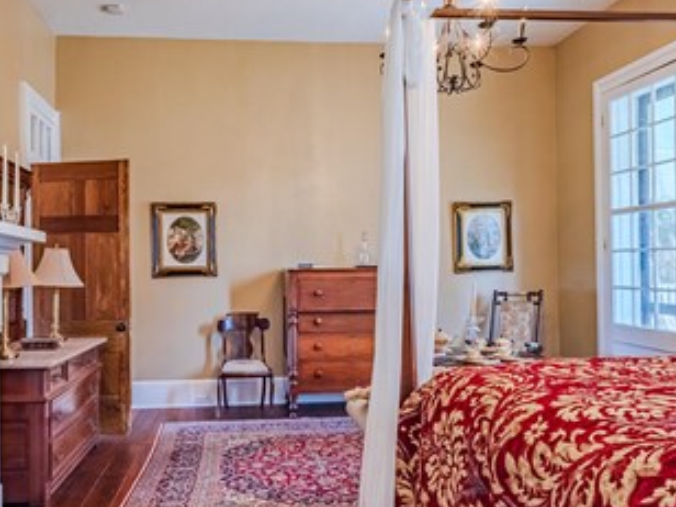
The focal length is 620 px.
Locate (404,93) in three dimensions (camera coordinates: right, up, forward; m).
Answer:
(0.20, 0.49, 1.95)

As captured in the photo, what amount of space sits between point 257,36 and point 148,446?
3534mm

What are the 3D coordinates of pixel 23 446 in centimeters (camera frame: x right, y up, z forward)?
(-159, -97, 300)

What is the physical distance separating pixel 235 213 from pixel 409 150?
3.78m

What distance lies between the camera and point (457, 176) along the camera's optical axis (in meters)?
5.89

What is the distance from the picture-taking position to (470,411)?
4.89 ft

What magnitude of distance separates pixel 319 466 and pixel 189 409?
6.44 ft

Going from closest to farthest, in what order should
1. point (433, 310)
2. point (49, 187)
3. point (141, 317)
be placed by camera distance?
1. point (433, 310)
2. point (49, 187)
3. point (141, 317)

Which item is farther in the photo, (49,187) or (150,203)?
(150,203)

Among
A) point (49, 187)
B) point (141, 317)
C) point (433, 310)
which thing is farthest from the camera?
point (141, 317)

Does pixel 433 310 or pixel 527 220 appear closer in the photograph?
pixel 433 310

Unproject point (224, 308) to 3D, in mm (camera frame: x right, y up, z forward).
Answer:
(-1024, -497, 5472)

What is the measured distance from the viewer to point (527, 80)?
5.99 meters

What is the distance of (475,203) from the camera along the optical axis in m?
5.90

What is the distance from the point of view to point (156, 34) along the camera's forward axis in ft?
17.6

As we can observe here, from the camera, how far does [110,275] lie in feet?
15.1

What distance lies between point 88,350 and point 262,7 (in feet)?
9.49

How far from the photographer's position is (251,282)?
5.54 metres

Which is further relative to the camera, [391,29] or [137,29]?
[137,29]

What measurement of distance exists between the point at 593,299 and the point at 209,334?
331cm

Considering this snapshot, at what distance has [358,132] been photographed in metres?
5.71

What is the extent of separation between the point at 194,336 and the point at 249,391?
70 centimetres

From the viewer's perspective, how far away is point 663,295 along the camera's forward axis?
174 inches
